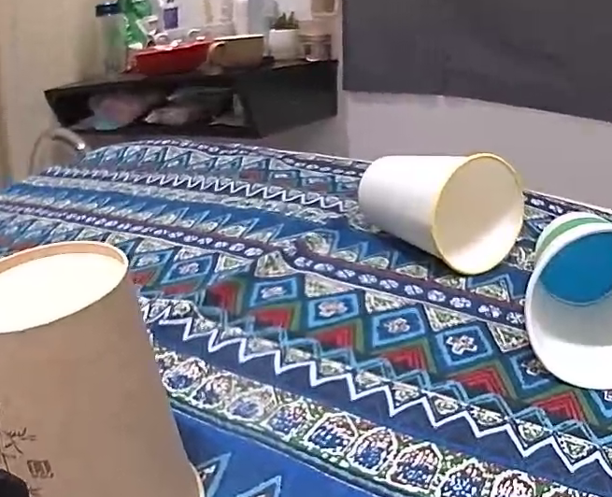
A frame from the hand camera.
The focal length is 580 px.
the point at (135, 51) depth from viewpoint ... 1.280 meters
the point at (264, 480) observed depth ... 0.184 meters
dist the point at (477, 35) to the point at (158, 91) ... 0.682 meters
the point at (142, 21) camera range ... 1.418 meters
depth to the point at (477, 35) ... 1.083 meters
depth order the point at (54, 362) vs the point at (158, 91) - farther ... the point at (158, 91)
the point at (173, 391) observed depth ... 0.235 meters
